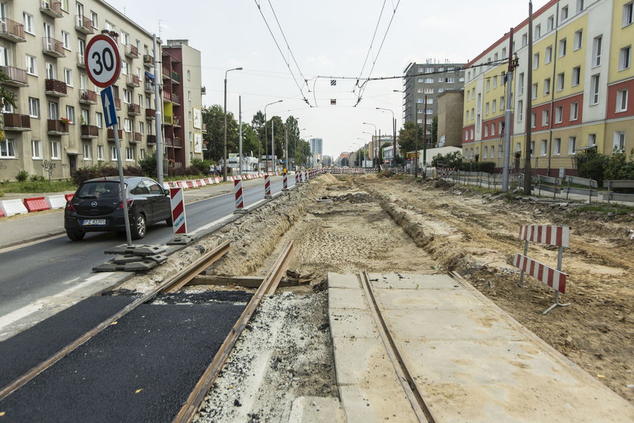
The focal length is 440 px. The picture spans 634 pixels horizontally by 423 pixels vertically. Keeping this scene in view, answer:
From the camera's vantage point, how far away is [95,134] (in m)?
37.3

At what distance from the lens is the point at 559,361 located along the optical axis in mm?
4082

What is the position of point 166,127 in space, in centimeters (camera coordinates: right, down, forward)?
(-1942, -1085, 5631)

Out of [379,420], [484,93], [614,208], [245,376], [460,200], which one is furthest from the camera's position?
[484,93]

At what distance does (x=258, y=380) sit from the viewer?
12.0 feet

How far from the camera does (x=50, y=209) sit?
676 inches

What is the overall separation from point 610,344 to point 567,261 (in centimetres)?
516

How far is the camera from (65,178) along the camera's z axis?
3359 centimetres

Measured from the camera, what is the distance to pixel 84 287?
245 inches

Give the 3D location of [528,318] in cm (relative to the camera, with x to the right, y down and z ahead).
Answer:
(275, 139, 566)

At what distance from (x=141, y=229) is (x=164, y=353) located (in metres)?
7.28

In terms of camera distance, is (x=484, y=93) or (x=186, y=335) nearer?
(x=186, y=335)

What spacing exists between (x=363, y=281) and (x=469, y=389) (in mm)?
3364

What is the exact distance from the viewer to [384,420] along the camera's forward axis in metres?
3.06

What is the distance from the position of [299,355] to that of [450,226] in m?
10.7

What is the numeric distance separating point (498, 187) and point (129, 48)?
3776 centimetres

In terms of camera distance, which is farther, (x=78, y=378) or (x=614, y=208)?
(x=614, y=208)

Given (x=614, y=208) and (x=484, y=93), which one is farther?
(x=484, y=93)

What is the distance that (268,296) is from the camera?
19.7ft

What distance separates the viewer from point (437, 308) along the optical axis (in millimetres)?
5652

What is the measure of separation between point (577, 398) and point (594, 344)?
5.75ft

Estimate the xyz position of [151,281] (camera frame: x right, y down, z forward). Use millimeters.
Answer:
(-2512, 1059, 6621)

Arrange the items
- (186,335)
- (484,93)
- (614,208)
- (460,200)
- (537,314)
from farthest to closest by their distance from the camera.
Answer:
(484,93) → (460,200) → (614,208) → (537,314) → (186,335)
